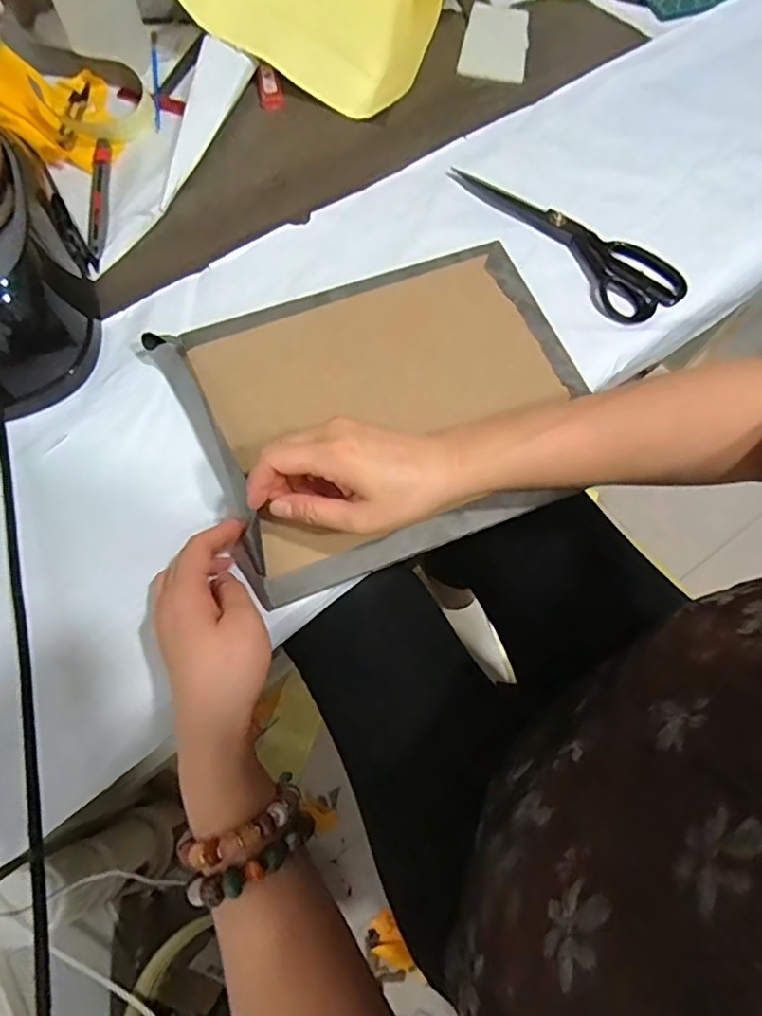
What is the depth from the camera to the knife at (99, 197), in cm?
54.7
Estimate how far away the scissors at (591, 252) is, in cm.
54.8
